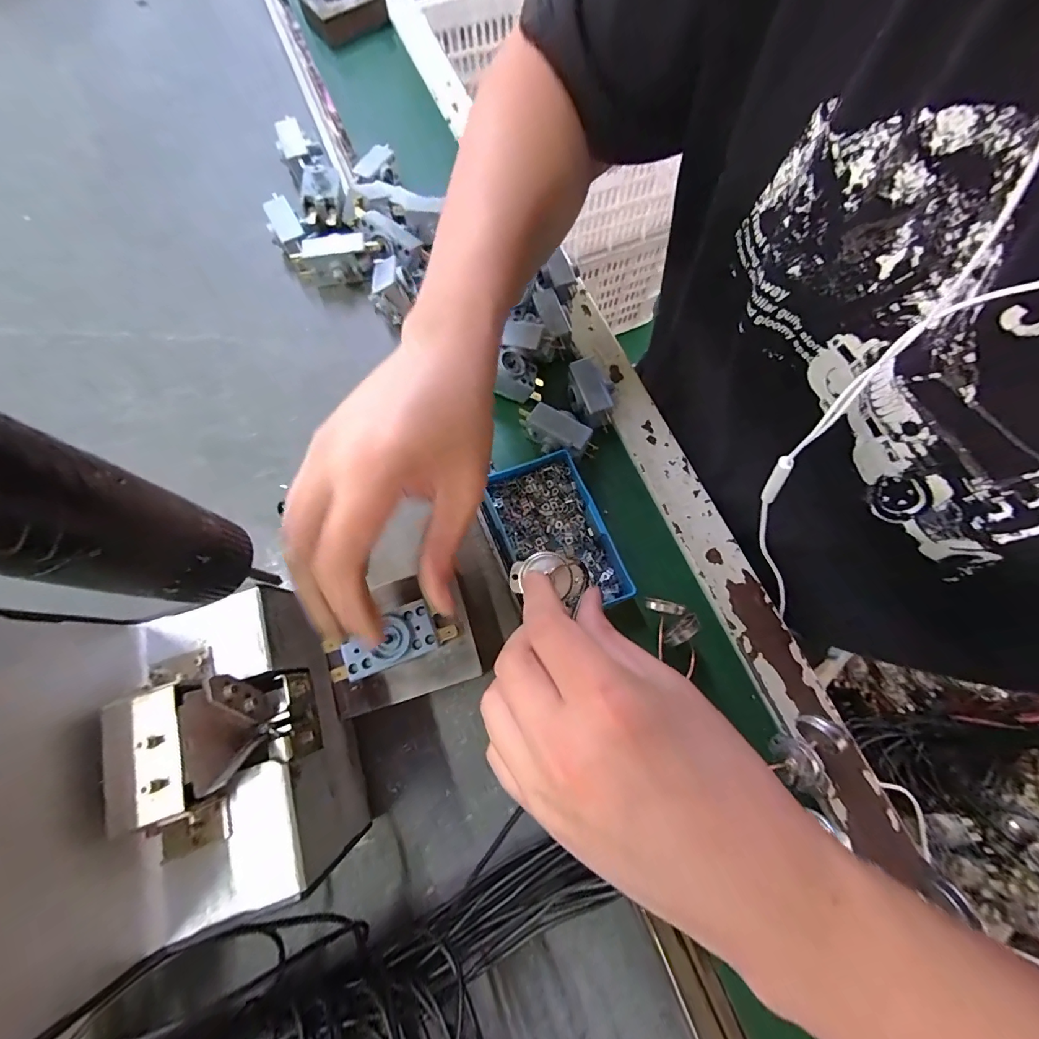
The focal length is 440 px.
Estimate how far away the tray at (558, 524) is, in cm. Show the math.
Opposite edges: (536, 458), (607, 607)
True span ≈ 11.6 cm
Apparent span = sqrt((607 - 536)^2 + (607 - 458)^2) = 165 px
Depth = focal length * true span / apparent span = 440 * 11.6 / 165 = 30.9 cm
